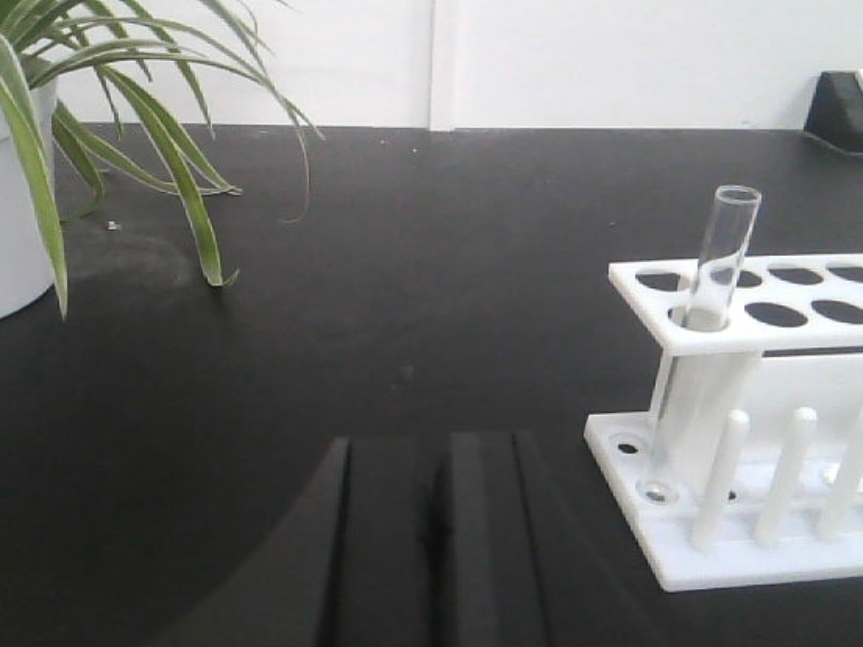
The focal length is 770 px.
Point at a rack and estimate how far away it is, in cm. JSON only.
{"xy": [820, 382], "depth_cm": 32.7}
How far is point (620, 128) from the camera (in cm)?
87.8
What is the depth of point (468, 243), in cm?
58.3
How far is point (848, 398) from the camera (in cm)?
33.8
